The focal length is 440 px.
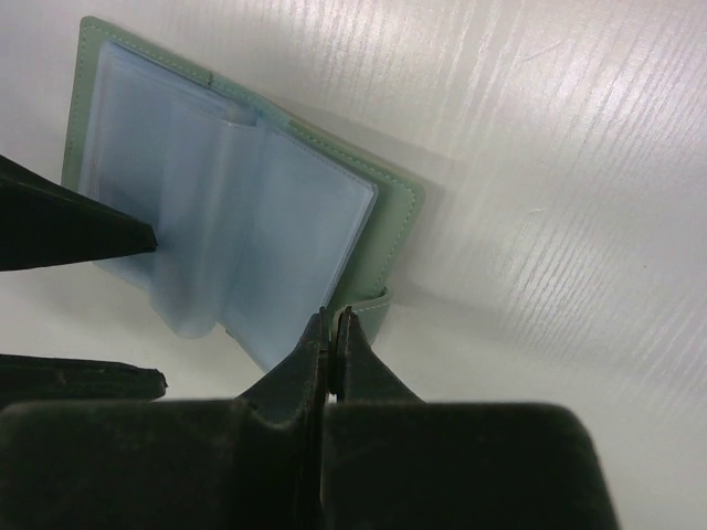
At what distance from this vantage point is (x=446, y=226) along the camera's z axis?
17.4 centimetres

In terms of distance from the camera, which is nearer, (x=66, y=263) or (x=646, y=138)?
(x=646, y=138)

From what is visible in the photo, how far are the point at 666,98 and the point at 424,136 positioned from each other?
8.1 centimetres

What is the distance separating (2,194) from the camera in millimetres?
138

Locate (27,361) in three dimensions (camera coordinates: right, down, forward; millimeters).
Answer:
(-87, 25, 113)

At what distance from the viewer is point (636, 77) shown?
14.4cm

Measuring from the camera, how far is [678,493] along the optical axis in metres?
0.192

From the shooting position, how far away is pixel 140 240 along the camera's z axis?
0.579 ft

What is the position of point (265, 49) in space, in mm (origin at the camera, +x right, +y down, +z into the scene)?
(-35, -84, 166)

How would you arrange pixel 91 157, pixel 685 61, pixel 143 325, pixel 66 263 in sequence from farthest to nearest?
pixel 143 325 > pixel 91 157 > pixel 66 263 > pixel 685 61

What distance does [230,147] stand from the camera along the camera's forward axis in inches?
6.37

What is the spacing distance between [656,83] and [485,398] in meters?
0.138

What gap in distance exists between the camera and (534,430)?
0.107ft

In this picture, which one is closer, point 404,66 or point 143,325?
point 404,66

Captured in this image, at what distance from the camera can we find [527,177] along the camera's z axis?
16.1 cm

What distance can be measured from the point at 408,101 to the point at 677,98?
90 millimetres

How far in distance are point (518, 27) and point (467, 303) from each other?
0.104 meters

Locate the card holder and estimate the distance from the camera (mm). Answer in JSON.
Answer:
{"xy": [396, 237], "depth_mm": 177}
